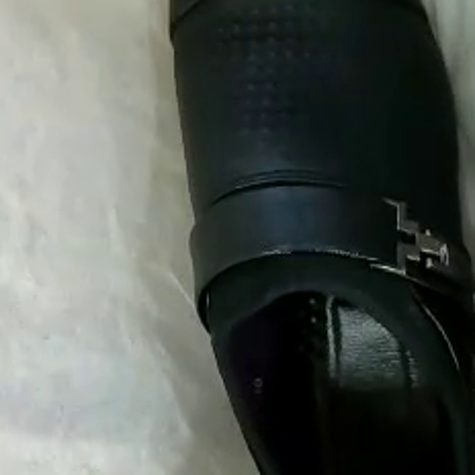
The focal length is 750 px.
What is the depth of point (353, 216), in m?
0.200
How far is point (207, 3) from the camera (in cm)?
21.9
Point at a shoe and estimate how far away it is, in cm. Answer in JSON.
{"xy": [330, 263], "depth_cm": 19.5}
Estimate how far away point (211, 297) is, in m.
0.204
